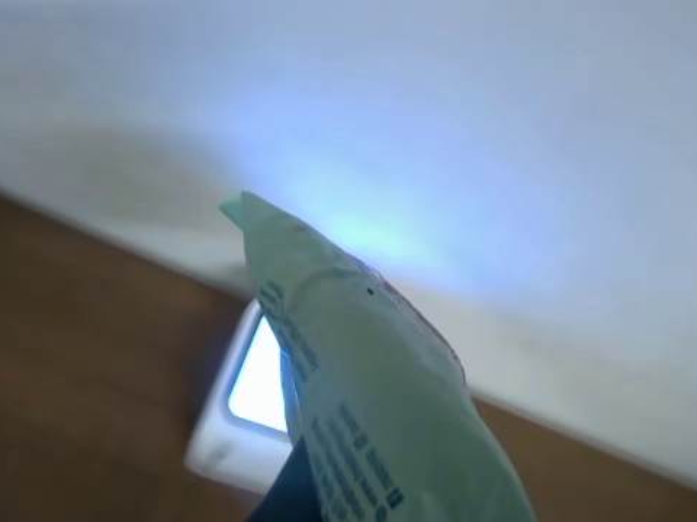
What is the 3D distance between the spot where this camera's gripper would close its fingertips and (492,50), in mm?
187

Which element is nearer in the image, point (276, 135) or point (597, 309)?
point (276, 135)

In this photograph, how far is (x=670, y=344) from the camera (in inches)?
12.77

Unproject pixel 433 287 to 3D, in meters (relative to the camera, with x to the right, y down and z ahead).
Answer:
(0.067, 0.021, 0.365)

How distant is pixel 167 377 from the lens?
38.1 cm

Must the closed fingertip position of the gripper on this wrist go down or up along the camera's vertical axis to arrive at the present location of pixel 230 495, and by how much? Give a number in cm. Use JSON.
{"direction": "down", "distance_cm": 13.5}

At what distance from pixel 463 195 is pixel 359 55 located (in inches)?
4.03

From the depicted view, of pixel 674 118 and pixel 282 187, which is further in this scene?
pixel 282 187

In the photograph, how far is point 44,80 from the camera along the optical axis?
0.33 m

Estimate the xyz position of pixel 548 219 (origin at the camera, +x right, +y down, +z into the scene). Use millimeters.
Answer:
(122, -25, 277)

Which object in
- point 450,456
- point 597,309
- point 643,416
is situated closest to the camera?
point 450,456

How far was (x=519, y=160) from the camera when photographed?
0.25m

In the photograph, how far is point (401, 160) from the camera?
0.923 ft

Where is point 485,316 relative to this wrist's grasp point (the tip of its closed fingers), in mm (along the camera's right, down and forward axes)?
(104, 11, 279)

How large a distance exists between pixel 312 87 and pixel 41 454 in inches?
11.94

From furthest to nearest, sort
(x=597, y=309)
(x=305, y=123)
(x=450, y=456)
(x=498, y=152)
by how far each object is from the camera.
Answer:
(x=597, y=309) > (x=305, y=123) > (x=498, y=152) > (x=450, y=456)

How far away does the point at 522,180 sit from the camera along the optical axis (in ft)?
0.86

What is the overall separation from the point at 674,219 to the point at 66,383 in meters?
0.42

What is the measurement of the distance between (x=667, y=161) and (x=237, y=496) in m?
0.35

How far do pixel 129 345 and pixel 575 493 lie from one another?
40.8 centimetres

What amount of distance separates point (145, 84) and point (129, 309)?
0.19m

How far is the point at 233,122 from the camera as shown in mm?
301

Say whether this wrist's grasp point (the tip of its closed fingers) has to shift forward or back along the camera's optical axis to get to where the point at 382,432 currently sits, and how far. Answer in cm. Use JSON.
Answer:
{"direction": "back", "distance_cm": 3.2}

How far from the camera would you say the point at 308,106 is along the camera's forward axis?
0.898 feet

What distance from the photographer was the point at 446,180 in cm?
28.1

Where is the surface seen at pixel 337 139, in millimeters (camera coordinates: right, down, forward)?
(-6, -73, 286)
